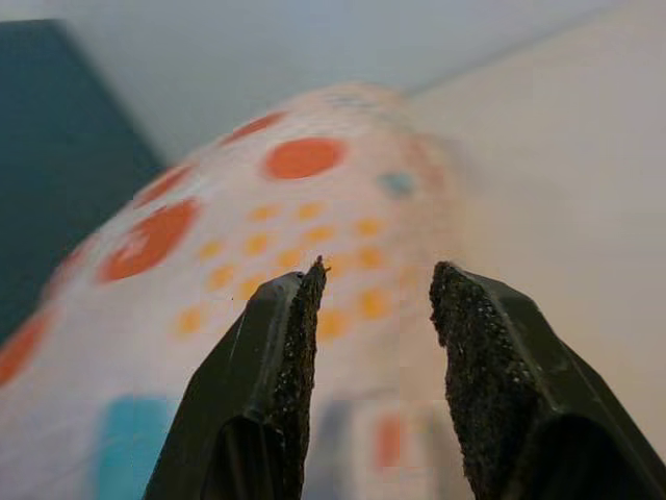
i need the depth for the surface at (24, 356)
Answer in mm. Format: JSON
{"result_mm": 222}
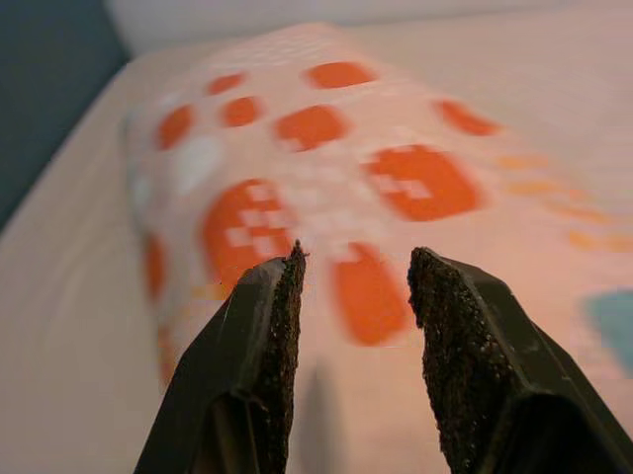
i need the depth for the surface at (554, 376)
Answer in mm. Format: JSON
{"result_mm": 61}
